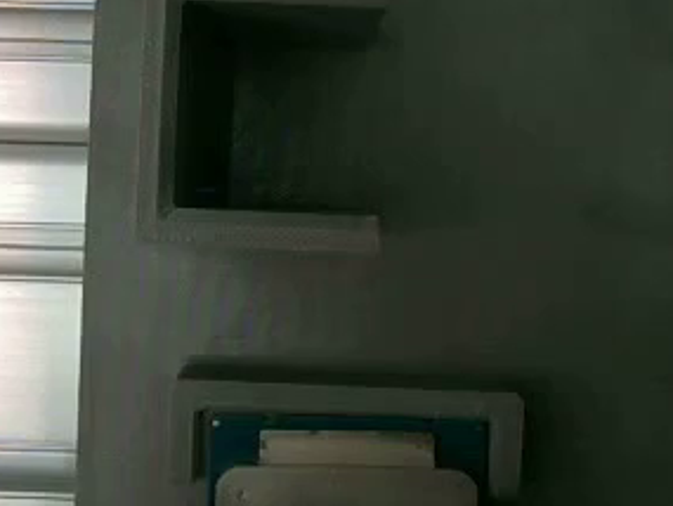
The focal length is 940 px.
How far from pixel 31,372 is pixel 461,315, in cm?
7.7
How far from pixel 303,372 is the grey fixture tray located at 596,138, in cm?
6.5
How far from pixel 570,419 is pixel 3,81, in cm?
11.7
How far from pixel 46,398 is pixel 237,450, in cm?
4.1
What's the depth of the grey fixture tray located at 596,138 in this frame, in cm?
16.3
